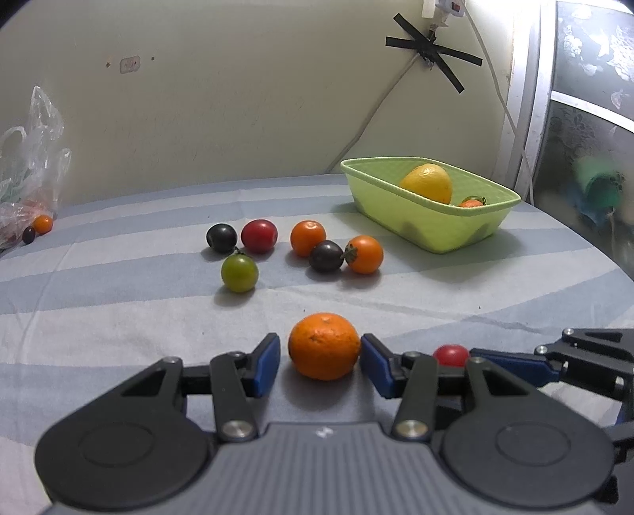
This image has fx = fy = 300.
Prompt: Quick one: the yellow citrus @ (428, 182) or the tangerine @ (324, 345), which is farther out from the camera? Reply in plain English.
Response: I think the yellow citrus.

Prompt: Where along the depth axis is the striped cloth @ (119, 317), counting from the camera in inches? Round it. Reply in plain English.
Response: That's 7 in.

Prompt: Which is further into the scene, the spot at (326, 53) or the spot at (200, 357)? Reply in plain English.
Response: Farther: the spot at (326, 53)

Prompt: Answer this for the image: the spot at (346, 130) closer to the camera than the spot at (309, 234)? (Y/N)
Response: N

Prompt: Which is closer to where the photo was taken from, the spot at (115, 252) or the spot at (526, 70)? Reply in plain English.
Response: The nearer one is the spot at (115, 252).

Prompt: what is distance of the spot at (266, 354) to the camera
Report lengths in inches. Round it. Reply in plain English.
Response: 5 in.

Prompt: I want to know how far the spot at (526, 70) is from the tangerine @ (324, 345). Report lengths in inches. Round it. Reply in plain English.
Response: Estimated: 28 in.

